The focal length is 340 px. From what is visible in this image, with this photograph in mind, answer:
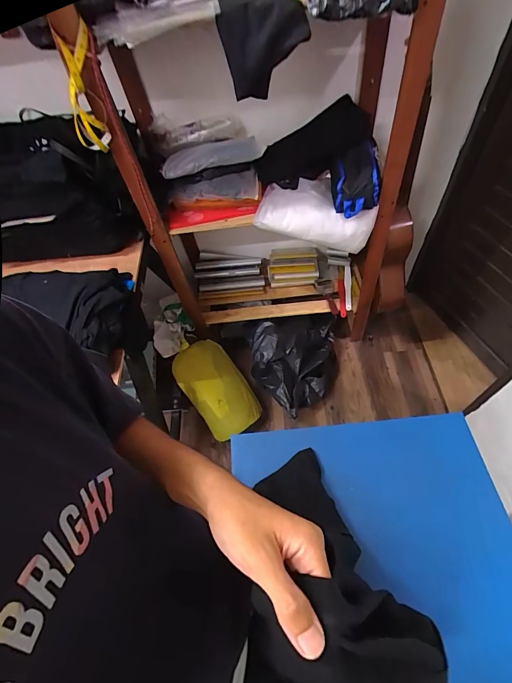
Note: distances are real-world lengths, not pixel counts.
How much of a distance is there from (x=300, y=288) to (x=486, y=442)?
0.96m

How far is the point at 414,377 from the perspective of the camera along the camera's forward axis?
1.64m

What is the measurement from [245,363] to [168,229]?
0.86 metres

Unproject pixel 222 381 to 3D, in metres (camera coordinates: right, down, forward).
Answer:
(-0.137, 0.167, 1.408)

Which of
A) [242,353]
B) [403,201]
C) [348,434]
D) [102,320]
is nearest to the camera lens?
[348,434]

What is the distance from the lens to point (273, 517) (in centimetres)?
24.9

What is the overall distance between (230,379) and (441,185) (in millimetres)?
1217

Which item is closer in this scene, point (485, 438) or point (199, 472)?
point (199, 472)

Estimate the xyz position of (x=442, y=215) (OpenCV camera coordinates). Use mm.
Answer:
(835, -563, 1520)

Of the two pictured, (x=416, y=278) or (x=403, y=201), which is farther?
(x=416, y=278)

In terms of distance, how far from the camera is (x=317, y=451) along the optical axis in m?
0.69

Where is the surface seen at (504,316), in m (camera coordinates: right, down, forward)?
(1.180, -0.121, 1.613)

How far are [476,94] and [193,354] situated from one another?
4.450ft

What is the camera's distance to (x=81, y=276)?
1.00m

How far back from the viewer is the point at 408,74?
0.86 metres

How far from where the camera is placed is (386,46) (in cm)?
100.8

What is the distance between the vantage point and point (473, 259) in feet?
5.16

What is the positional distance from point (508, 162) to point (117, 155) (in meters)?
1.34

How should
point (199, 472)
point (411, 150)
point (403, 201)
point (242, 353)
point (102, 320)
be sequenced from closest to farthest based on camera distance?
1. point (199, 472)
2. point (102, 320)
3. point (411, 150)
4. point (403, 201)
5. point (242, 353)

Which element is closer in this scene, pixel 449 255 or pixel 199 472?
pixel 199 472

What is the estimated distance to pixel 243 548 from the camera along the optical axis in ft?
0.77

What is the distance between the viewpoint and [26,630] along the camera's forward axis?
19.4 centimetres

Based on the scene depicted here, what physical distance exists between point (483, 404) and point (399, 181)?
0.84 meters
